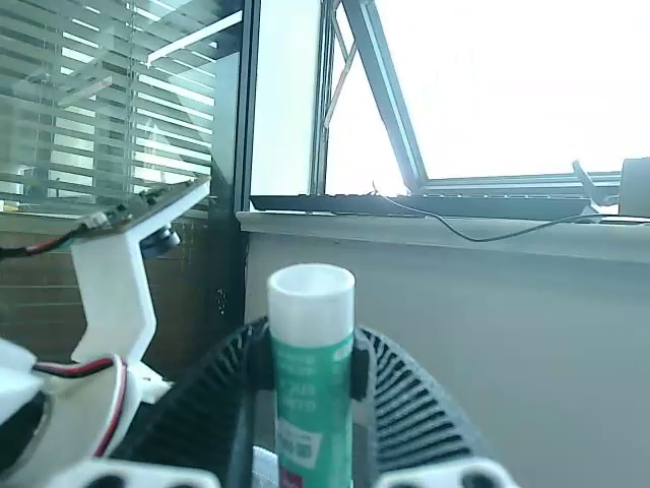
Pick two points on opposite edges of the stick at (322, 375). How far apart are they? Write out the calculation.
Real size: about 1.9 cm
Edges: (273, 375), (350, 375)
Size in pixels = 350 - 273 = 77 px
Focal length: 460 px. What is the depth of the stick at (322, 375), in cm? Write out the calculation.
Distance = focal length * real size / size in pixels = 460 * 1.9 / 77 = 11.4 cm
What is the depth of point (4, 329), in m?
0.57
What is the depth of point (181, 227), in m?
0.72
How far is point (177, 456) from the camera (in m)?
0.08
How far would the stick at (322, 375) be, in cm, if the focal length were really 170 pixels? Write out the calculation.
Distance = focal length * real size / size in pixels = 170 * 1.9 / 77 = 4.2 cm
